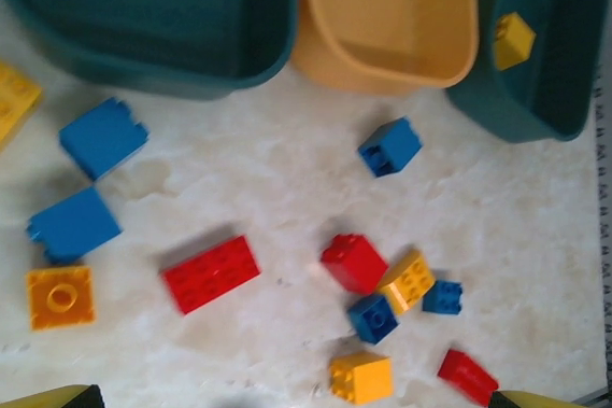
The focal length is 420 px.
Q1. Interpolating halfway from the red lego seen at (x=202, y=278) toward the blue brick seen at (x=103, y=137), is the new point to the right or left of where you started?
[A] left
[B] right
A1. A

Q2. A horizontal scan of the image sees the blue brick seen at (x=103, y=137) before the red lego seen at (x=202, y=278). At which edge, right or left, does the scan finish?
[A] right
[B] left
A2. A

